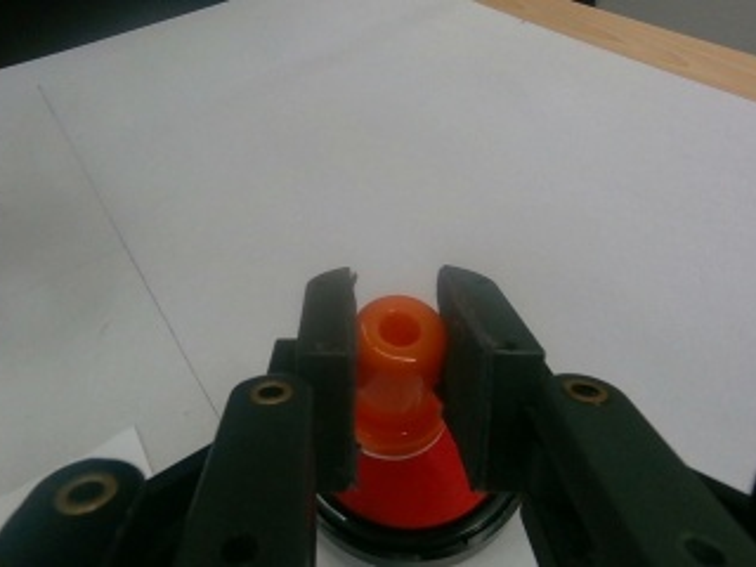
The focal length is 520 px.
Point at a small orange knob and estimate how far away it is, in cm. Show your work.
Location: (402, 334)
Endpoints: (401, 296), (401, 457)
Size in the image = 457 − 296 = 161 px
Actual size ≈ 3.1 cm
Distance from the camera = focal length × actual size ÷ size in the image = 520 × 3.1 ÷ 161 = 10.0 cm
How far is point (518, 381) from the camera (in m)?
0.075
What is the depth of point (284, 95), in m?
0.304
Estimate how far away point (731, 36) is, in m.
1.262
